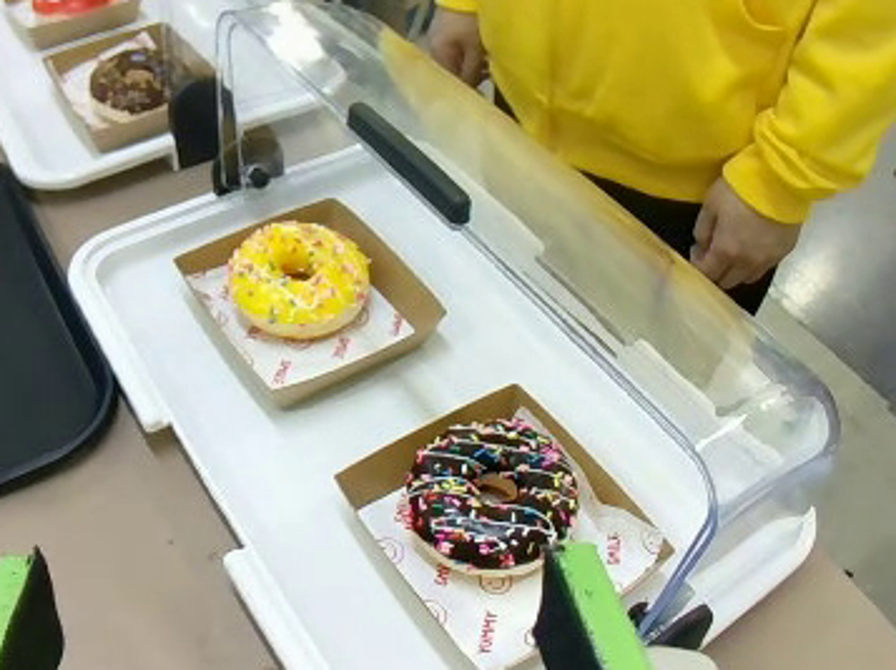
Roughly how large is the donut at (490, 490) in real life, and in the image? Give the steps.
Physical size ≈ 9.0 cm
Edge pixels: (407, 495), (576, 495)
Size in pixels = 576 - 407 = 169 px
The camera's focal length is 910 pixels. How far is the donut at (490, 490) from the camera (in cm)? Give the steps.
Depth = focal length * physical size / size in pixels = 910 * 9.0 / 169 = 48.5 cm
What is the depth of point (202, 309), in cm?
60.6
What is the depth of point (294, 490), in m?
0.51
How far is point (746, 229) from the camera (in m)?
0.66
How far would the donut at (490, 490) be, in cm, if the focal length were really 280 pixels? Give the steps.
Depth = focal length * physical size / size in pixels = 280 * 9.0 / 169 = 14.9 cm
